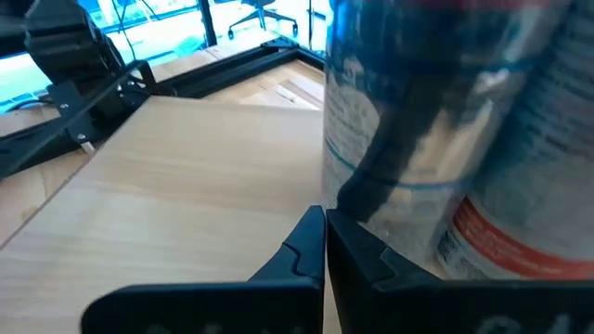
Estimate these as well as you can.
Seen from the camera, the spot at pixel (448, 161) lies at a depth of 0.091 metres.
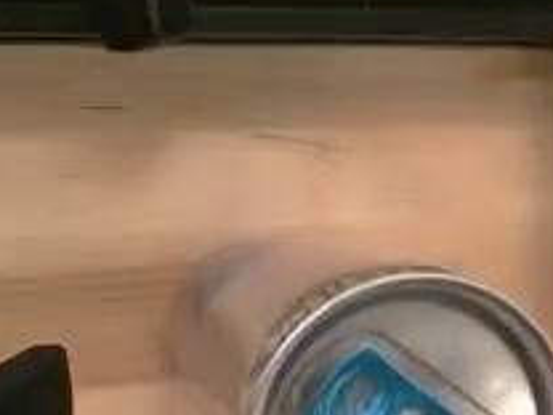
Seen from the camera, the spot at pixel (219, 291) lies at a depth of 0.251 metres.
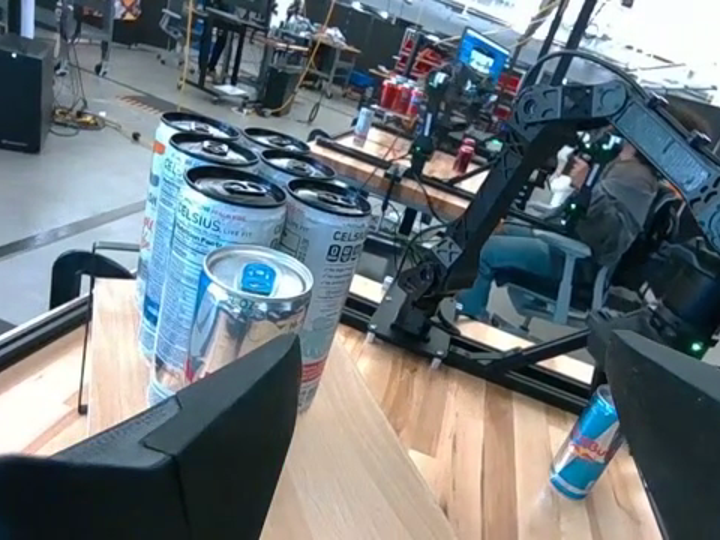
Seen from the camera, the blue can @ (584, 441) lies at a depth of 0.531 metres.
